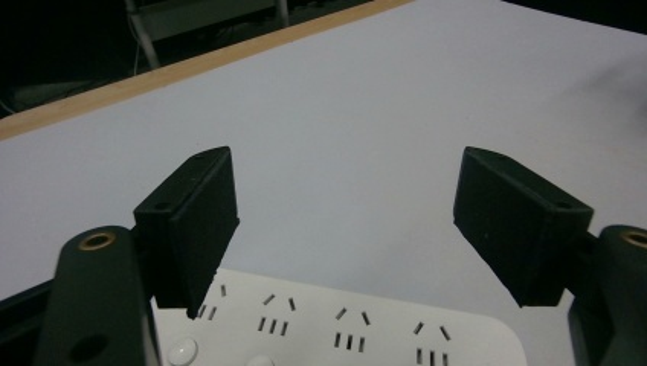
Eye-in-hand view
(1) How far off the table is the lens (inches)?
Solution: It's 8.4 inches up.
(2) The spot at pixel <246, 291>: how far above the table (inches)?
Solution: It's 1.2 inches up.
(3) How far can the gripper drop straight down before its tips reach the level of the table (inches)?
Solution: The drop is 5.5 inches.
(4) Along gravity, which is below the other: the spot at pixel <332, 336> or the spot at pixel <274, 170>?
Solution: It's the spot at pixel <274, 170>.
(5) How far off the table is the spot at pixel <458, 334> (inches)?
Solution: It's 1.1 inches up.
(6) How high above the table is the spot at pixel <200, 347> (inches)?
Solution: Its height is 1.2 inches.
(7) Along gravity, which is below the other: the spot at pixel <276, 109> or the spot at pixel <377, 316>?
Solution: The spot at pixel <276, 109> is lower.
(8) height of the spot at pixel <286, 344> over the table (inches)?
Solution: Its height is 1.1 inches.
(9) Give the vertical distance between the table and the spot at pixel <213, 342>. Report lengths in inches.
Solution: Its height is 1.2 inches.
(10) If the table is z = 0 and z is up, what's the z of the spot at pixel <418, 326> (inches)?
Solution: Its height is 1.1 inches.
